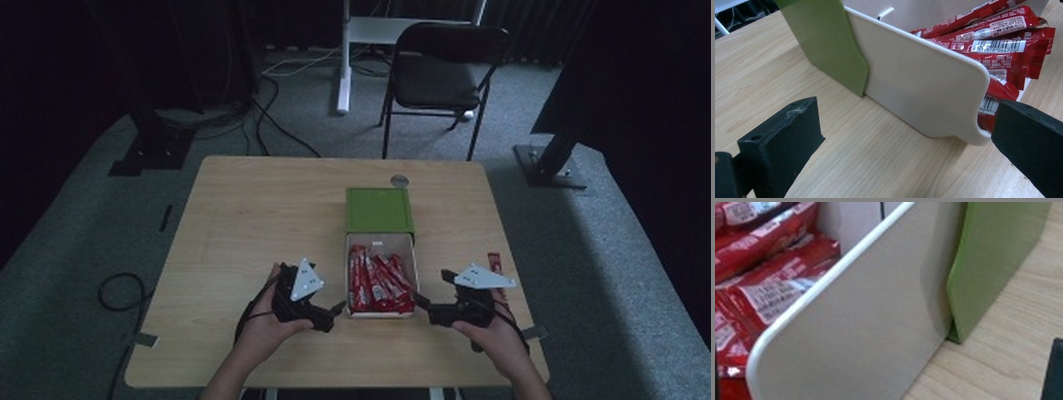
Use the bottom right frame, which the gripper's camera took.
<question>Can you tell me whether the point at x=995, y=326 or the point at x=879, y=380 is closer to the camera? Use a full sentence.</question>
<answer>Between the point at x=995, y=326 and the point at x=879, y=380, the lens is nearest to the point at x=879, y=380.</answer>
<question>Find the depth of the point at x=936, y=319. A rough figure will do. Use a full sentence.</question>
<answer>The point at x=936, y=319 is at a depth of 8 inches.</answer>
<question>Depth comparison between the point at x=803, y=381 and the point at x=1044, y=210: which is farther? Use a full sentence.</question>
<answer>Comparing the point at x=1044, y=210 and the point at x=803, y=381, the more distant object is the point at x=1044, y=210.</answer>
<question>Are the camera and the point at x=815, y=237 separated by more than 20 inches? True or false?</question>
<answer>False.</answer>
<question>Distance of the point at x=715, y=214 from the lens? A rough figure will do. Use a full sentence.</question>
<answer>The z-distance from the camera to the point at x=715, y=214 is 7 inches.</answer>
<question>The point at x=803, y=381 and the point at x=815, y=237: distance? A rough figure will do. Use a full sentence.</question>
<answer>The point at x=803, y=381 and the point at x=815, y=237 sit about 6 inches from each other.</answer>
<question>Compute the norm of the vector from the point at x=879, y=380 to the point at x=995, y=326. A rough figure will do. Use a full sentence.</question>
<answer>The vector from the point at x=879, y=380 to the point at x=995, y=326 has a length of 4 inches.</answer>
